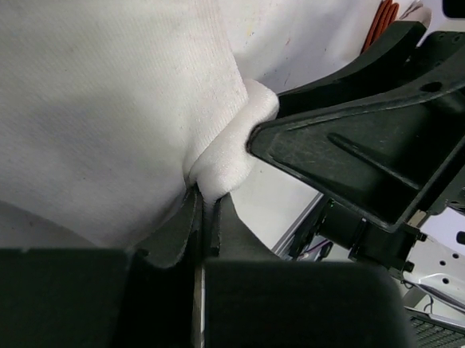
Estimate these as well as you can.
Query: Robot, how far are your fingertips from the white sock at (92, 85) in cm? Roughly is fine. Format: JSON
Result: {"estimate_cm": 8}
